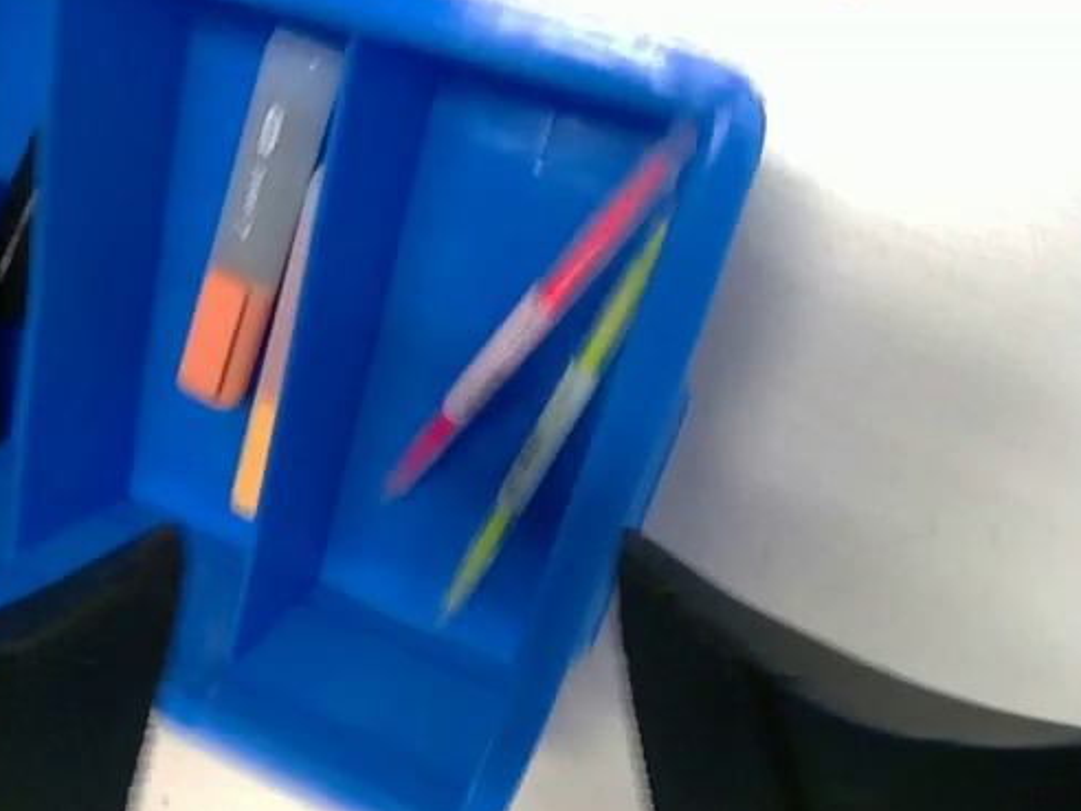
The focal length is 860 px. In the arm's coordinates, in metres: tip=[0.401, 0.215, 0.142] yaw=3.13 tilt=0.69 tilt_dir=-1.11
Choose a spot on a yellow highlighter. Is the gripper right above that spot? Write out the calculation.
Yellow highlighter: at (576, 385)
Spot straight below the gripper: (552, 401)
Offset right in the image ≈ 0.008 m
Offset up in the image ≈ 0.005 m
Image right, in the arm's axes = (cos(yaw), sin(yaw)) = (cos(3.13), sin(3.13)) = (-1.000, 0.012)
Image up, in the arm's axes = (-sin(yaw), cos(yaw)) = (-0.012, -1.000)
Move = offset right × image right + offset up × image up = 0.008 × (-1.000, 0.012) + 0.005 × (-0.012, -1.000) = (-0.008, -0.005) m
Goal = tip + move = (0.401, 0.215) + (-0.008, -0.005) = (0.393, 0.210) m
Distance to move = √((-0.008)² + (-0.005)²) = 0.009 m
Lined up (within 0.02 m)? 0.009 < 0.02, so yes
